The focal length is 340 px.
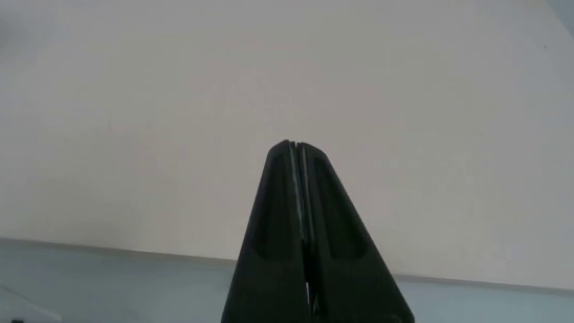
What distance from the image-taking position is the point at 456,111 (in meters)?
0.43

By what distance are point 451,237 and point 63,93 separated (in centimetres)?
45.0

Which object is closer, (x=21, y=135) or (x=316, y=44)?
(x=21, y=135)

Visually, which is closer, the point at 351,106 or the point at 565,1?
the point at 351,106

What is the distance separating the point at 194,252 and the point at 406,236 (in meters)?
0.20

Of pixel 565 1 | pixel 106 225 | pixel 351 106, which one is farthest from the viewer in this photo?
pixel 565 1

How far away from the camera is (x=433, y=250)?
1.079ft

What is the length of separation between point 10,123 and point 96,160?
0.11m

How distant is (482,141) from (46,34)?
56.8 cm

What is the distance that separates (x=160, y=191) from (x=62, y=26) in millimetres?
304

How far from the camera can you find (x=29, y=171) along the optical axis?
329 millimetres

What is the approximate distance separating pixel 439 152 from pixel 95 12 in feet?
1.62

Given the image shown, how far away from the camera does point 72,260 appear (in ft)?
1.04

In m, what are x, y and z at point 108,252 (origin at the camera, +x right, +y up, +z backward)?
(-0.162, -0.082, -0.303)

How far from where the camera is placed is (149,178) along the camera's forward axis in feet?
1.11

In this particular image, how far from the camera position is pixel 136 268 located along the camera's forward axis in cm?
31.9

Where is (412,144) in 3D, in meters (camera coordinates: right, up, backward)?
(0.142, 0.020, -0.396)

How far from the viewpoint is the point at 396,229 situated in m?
0.34

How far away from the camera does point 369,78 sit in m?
0.45

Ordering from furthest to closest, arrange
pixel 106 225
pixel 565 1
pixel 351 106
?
1. pixel 565 1
2. pixel 351 106
3. pixel 106 225

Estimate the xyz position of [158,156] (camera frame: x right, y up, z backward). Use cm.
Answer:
(-13.5, 0.5, -35.4)

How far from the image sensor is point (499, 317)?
13.97 inches

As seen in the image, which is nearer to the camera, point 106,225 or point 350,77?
point 106,225
